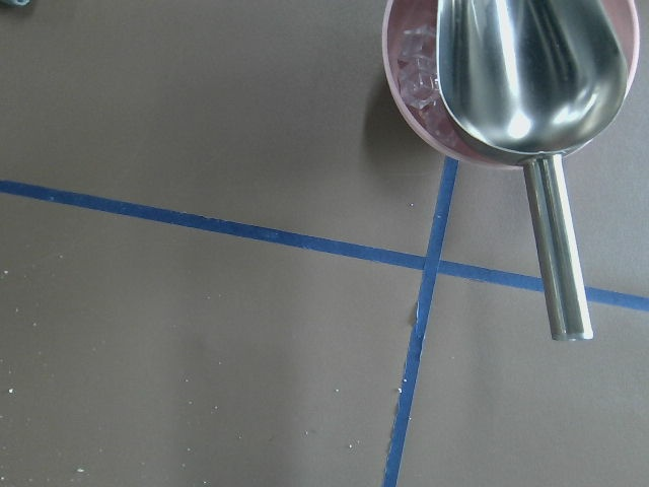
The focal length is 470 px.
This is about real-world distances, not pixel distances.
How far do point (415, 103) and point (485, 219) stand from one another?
0.334 feet

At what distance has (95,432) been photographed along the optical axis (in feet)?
1.16

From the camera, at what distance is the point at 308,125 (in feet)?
1.14

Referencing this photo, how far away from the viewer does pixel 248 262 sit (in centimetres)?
35.0

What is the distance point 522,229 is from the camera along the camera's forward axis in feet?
1.13

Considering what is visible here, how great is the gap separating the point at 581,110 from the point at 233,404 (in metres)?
0.30

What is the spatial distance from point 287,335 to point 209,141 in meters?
0.16

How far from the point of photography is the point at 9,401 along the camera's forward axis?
356 mm

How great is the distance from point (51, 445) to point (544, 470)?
37.2 centimetres

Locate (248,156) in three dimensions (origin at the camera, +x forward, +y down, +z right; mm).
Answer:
(349, -63, -57)

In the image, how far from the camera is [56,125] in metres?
0.35

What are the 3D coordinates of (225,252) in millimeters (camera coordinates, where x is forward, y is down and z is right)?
(350, 8, -75)

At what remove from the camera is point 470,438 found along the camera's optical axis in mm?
348

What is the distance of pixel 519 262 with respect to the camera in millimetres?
346

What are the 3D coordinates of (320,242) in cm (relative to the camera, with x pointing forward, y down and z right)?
(34.8, 0.1, -0.4)

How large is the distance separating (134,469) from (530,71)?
0.38 m

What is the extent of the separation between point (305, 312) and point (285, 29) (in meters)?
0.21

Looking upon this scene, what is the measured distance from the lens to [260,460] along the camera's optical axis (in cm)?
35.2
